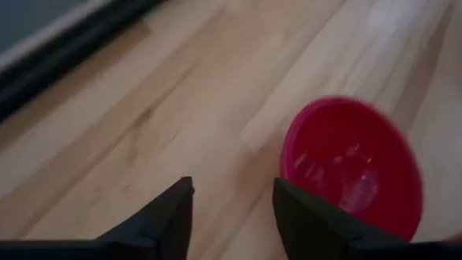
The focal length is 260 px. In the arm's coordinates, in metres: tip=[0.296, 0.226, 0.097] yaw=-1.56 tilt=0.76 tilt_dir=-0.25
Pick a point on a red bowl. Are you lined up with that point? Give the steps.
Red bowl: at (349, 158)
Where the gripper would land if lowered vertically: (199, 215)
Error right in the image ~ 0.123 m
Error up in the image ~ 0.047 m
Image right, in the arm's axes = (cos(yaw), sin(yaw)) = (cos(-1.56), sin(-1.56)) = (0.011, -1.000)
Image up, in the arm's axes = (-sin(yaw), cos(yaw)) = (1.000, 0.011)
Move = error right * image right + error up * image up = 0.123 * (0.011, -1.000) + 0.047 * (1.000, 0.011) = (0.048, -0.122) m
Goal = tip + move = (0.296, 0.226) + (0.048, -0.122) = (0.344, 0.104) m
Length of the move = sqrt(0.048**2 + (-0.122)**2) = 0.131 m
Lined up (within 0.02 m)? 0.131 >= 0.02, so no
